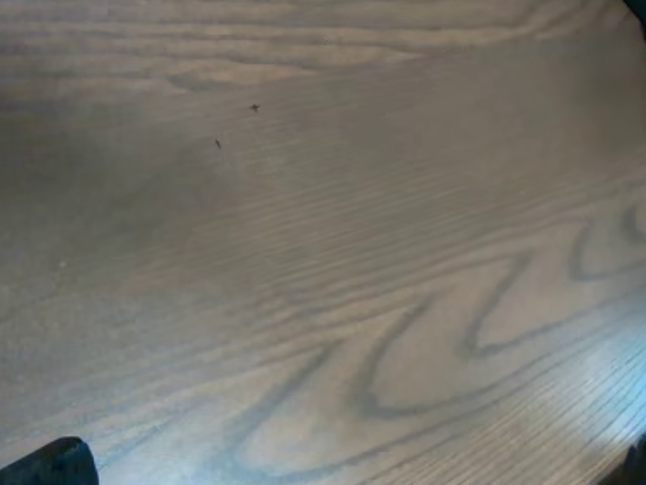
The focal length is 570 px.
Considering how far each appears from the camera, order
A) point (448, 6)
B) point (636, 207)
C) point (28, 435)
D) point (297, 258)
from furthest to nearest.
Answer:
1. point (636, 207)
2. point (448, 6)
3. point (297, 258)
4. point (28, 435)

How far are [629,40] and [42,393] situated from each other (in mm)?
638

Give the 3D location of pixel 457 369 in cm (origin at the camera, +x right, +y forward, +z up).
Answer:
(9.7, 39.8, -9.1)

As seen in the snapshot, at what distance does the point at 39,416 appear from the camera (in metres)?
0.286

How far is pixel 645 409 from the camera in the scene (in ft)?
1.545

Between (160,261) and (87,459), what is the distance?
243 millimetres

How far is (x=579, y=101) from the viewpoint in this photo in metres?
0.533

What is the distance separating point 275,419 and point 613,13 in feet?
1.836

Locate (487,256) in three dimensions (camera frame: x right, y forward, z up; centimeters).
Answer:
(13.0, 43.6, -1.1)

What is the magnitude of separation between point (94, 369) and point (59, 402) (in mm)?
22

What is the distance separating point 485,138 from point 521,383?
201 millimetres

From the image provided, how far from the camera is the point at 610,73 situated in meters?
0.568

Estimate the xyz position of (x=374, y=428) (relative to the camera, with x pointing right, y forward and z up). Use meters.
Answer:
(0.034, 0.359, -0.121)

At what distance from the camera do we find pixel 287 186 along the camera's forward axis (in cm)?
37.7

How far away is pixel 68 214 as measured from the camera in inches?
12.45

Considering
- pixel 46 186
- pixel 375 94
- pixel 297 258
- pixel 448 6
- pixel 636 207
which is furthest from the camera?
pixel 636 207

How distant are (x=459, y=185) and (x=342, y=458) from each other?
8.83 inches

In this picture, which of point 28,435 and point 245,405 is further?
point 245,405

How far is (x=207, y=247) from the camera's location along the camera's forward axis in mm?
344

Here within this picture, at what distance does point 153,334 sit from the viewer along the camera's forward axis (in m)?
0.318

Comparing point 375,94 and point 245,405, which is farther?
point 375,94

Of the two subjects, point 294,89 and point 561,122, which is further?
point 561,122

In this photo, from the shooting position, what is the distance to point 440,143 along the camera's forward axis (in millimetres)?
443
